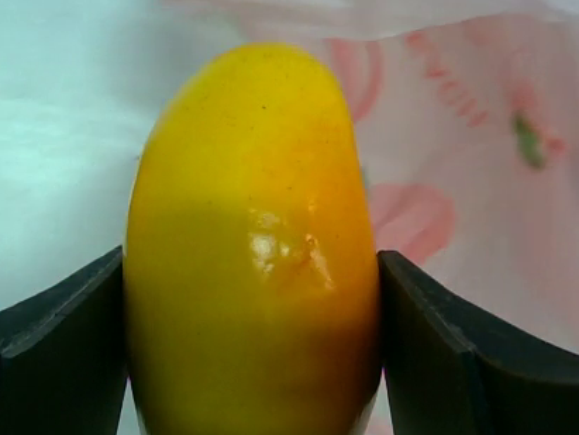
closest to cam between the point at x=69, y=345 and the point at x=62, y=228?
The point at x=69, y=345

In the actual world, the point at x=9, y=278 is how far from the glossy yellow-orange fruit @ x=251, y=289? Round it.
Roughly 19 cm

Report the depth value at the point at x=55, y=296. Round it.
Roughly 10 cm

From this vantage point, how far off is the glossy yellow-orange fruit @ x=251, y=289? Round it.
Roughly 10 cm

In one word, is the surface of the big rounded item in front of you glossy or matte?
Glossy

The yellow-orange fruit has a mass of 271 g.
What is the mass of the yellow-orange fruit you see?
271 g

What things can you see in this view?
A yellow-orange fruit, dark gripper fingers, and a whitish plastic bag with red print

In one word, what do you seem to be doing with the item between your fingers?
Grasping

